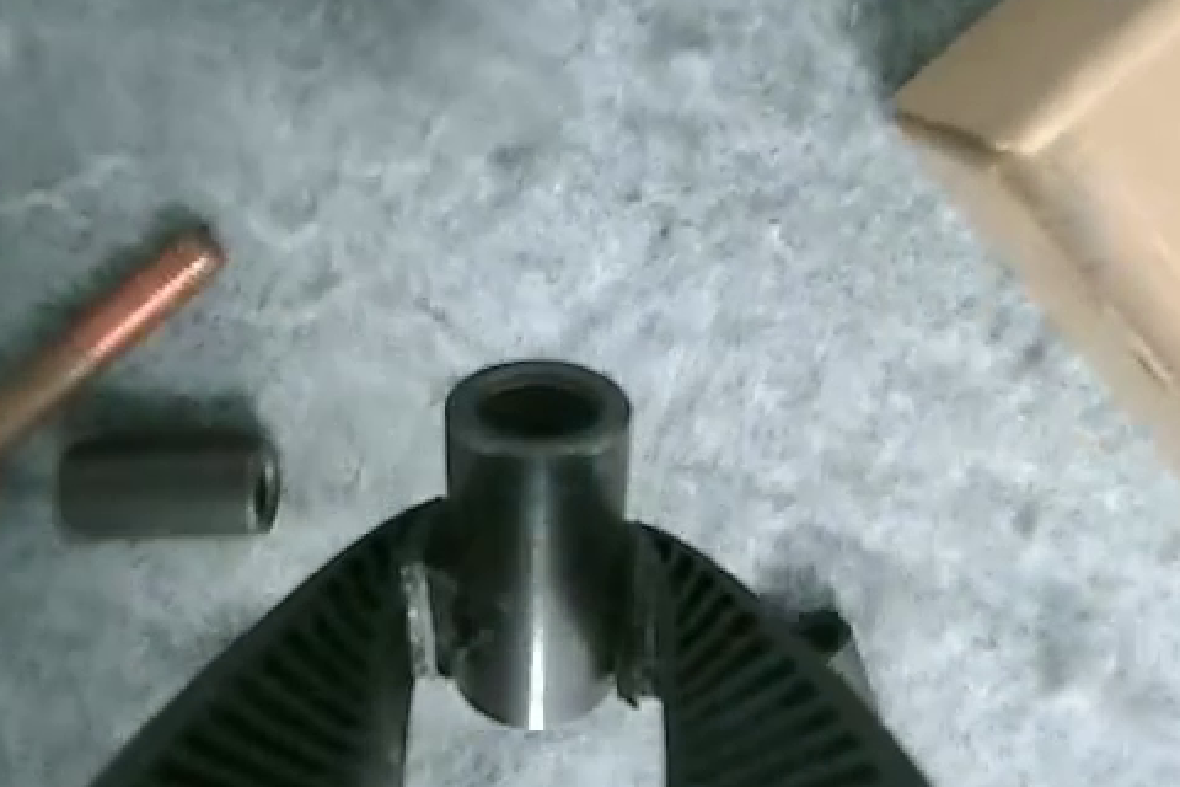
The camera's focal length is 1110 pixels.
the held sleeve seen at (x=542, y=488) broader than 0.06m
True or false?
False.
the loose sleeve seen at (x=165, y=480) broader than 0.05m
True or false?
False.
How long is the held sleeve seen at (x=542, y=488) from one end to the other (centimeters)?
4cm.
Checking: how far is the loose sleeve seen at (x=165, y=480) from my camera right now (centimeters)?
19cm.
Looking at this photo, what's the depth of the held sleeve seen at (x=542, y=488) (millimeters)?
106mm.
